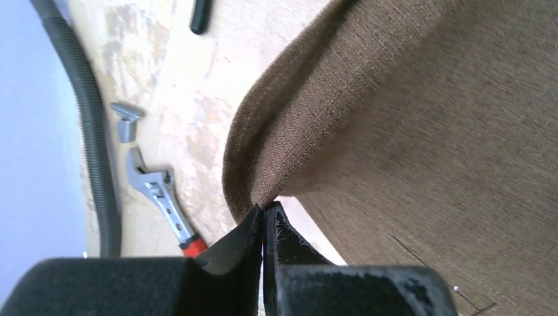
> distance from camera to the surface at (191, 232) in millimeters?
It's roughly 304 mm from the lens.
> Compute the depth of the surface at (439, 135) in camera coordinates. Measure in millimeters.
It's roughly 164 mm from the lens.
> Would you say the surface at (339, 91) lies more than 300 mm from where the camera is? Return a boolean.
False
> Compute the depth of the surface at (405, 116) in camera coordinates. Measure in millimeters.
Around 169 mm.
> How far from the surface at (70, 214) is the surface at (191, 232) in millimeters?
Straight line: 299 mm.
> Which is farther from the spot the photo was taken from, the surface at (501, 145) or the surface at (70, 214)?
I'd go with the surface at (70, 214).
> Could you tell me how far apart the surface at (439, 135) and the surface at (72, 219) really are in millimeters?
Just about 553 mm.
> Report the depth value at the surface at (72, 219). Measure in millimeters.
The depth is 470 mm.
